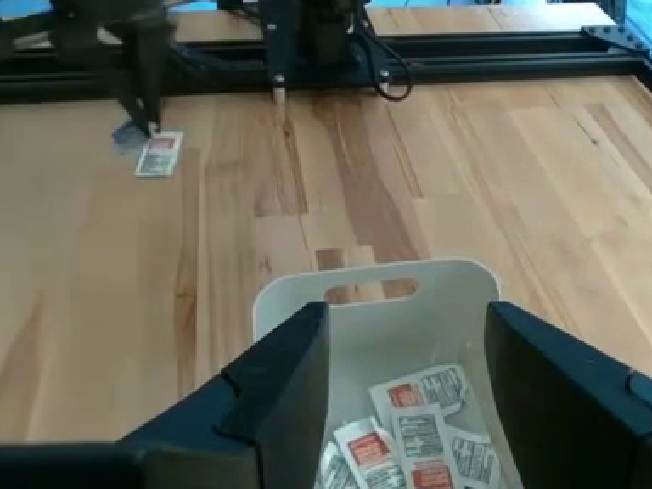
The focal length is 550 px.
Camera-to-spot at pixel (x=281, y=484) range, in centimeters? Answer: approx. 6.9 cm
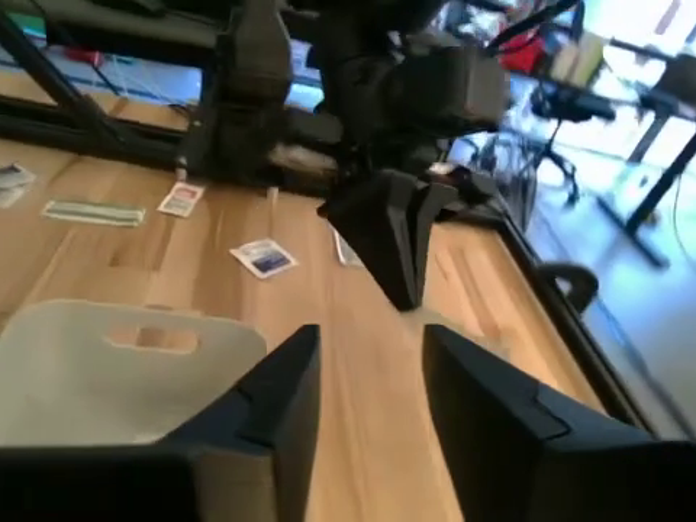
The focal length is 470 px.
Camera-to-spot at pixel (x=551, y=235) range, in centimeters? Answer: approx. 270.3 cm
